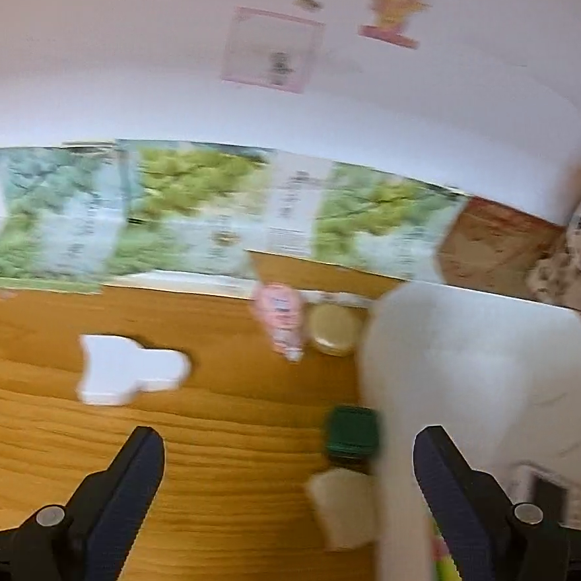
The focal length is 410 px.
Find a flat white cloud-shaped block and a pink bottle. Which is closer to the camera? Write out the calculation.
Flat white cloud-shaped block: pixel (128, 374), depth ≈ 29.0 cm
Pink bottle: pixel (280, 313), depth ≈ 35.8 cm
Compare the depths: 29.0 < 35.8
Closer to the camera: flat white cloud-shaped block
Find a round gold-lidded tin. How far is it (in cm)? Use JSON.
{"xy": [332, 327], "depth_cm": 36.2}
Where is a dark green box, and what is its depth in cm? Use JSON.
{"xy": [351, 430], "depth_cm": 27.7}
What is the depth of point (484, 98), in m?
0.310
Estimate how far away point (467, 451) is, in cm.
32.4
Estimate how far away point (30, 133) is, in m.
0.314
